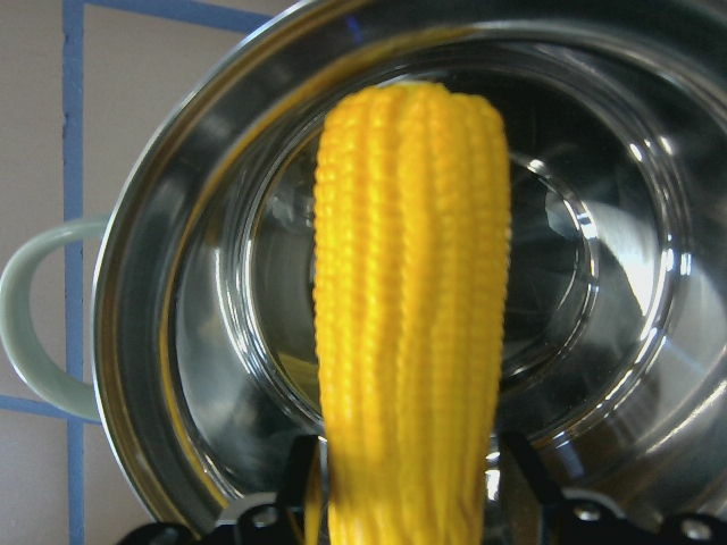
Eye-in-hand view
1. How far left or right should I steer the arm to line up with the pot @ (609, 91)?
right 78 mm
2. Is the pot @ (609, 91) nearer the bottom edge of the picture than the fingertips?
no
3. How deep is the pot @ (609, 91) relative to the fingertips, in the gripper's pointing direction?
roughly 47 mm
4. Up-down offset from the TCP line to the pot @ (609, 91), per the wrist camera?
up 121 mm
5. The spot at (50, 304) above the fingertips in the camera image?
yes
